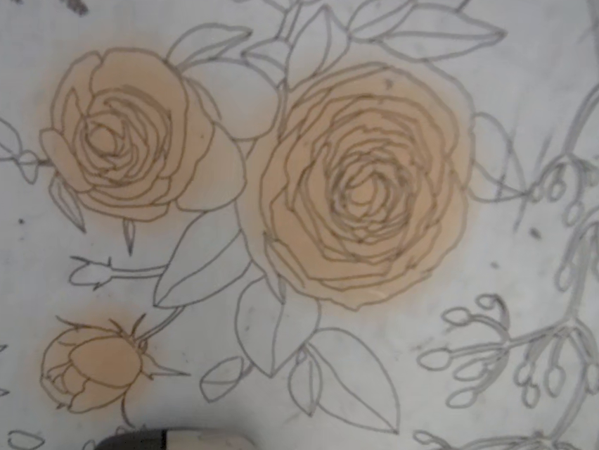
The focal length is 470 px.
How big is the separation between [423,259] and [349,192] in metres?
0.018

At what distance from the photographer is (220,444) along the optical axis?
0.273ft

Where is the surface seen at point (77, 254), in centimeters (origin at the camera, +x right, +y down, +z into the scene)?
(-3.9, 0.5, 7.7)

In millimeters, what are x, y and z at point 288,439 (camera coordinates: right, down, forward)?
(-2, 39, 93)

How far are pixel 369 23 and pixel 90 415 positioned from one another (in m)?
0.081

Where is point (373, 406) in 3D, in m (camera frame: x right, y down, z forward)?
(0.013, 0.033, 0.097)

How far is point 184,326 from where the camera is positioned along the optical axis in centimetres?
8.4

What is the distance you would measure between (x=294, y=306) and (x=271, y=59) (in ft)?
0.132

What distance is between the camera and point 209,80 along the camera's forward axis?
0.079m

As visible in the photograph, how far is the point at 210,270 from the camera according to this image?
0.084m

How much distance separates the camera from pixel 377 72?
0.285 ft

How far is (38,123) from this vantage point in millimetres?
72

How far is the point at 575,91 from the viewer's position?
0.096 meters

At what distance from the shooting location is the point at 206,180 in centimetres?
8.2

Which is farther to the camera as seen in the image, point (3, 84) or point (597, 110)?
point (597, 110)

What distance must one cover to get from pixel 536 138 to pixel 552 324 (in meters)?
0.032

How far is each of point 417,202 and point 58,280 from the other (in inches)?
2.55

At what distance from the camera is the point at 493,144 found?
94 mm

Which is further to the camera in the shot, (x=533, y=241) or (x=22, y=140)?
(x=533, y=241)

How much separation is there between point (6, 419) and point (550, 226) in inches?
4.13

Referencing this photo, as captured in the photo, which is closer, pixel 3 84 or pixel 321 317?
pixel 3 84
